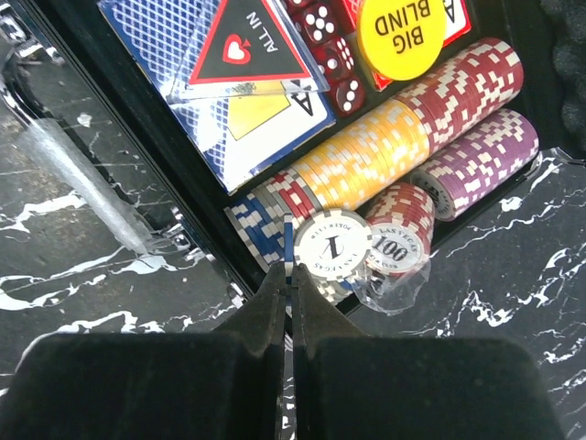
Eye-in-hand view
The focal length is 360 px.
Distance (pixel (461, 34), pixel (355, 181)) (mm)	106
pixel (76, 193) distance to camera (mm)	180
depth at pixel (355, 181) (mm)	177
